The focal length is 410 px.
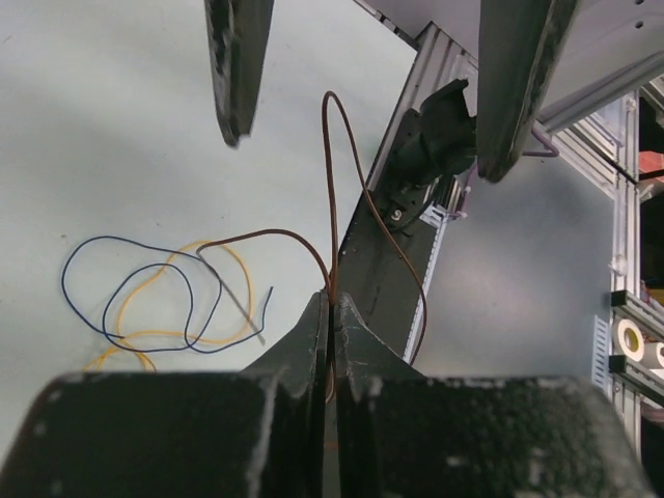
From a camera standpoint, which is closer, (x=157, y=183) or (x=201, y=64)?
(x=157, y=183)

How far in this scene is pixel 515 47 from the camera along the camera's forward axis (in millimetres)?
89

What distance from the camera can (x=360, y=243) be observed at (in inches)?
20.01

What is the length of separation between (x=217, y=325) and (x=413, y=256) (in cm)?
27.0

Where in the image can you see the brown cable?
(330, 176)

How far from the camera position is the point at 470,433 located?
0.03 meters

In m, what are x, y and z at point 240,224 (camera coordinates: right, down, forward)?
(-0.104, -0.030, 0.441)

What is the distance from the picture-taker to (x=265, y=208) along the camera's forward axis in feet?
1.51

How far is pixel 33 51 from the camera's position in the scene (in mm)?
392

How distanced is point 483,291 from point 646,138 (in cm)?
93.4

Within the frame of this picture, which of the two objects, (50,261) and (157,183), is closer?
(50,261)

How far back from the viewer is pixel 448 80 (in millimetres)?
682

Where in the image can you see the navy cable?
[135, 244]

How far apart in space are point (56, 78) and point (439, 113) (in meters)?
0.40

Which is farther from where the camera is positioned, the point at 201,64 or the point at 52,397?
the point at 201,64

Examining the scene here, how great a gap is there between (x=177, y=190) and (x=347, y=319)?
1.175 feet

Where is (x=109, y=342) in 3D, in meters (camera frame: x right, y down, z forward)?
(-0.198, 0.079, 0.352)

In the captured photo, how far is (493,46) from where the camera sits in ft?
0.33

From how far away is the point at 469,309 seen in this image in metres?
0.56
